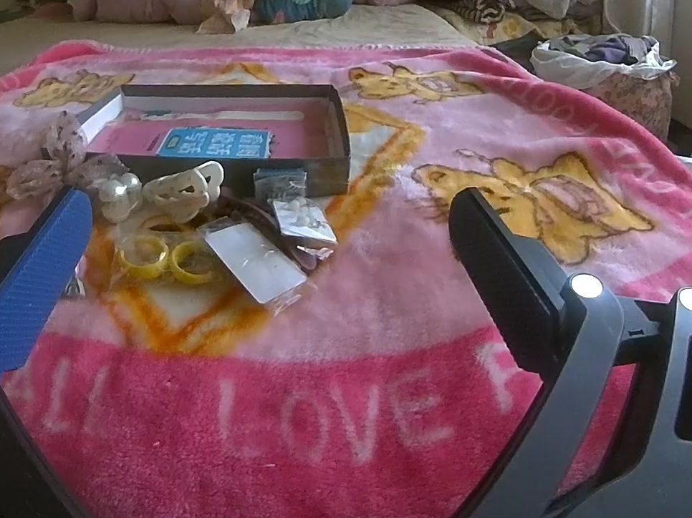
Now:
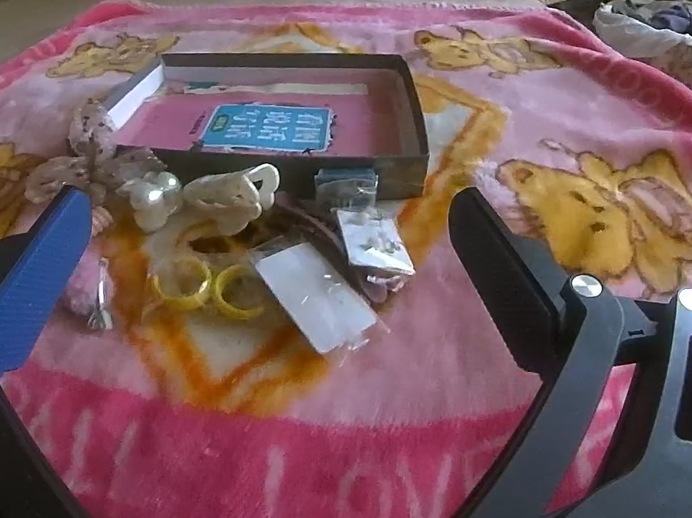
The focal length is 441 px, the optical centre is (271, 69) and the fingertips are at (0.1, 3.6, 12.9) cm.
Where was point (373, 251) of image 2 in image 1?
[302, 227]
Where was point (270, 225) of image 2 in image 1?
[216, 215]
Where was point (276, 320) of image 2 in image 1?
[224, 284]
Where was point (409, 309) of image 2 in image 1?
[334, 274]
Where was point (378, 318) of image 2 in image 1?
[308, 279]
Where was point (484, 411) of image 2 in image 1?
[402, 349]
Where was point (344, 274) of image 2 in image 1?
[279, 245]
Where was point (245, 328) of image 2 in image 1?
[197, 290]
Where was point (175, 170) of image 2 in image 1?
[136, 172]
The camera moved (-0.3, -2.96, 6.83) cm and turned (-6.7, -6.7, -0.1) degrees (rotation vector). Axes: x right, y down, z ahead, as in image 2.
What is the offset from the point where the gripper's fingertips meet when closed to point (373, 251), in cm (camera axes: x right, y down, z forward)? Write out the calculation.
In image 1: (302, 227)
Lens distortion: too large to triangulate
Depth by eye ≈ 23.9 cm
Right of the camera ≈ 6.0 cm
Down from the camera ≈ 10.8 cm
From the fingertips = (right, down, depth) - fingertips = (6.0, 10.8, 23.9) - (0.1, 3.6, 12.9) = (5.9, 7.2, 11.0) cm
Is that point where the fingertips would close? no
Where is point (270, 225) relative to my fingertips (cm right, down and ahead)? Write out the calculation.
In image 1: (216, 215)
Lens distortion: small
With the camera's turn undone = (216, 215) rotated by (6.7, 6.7, 0.1) degrees = (269, 159)
Parallax in y = 159 - 225 = -66 px
Pixels from centre = 159 - 69 = 90 px
Depth = (focal length · move down - pixels from centre · move ahead) / parallax = (441 · (-2.96) - 90 · 6.83) / (-66) = (-1305.36 - 614.7) / (-66) = -1920.06 / (-66) = 29.1 cm
Right of the camera ≈ -0.1 cm
Down from the camera ≈ 10.8 cm
From the fingertips = (right, down, depth) - fingertips = (-0.1, 10.8, 29.1) - (0.1, 3.6, 12.9) = (-0.2, 7.2, 16.2) cm
Is that point where the fingertips would close? no
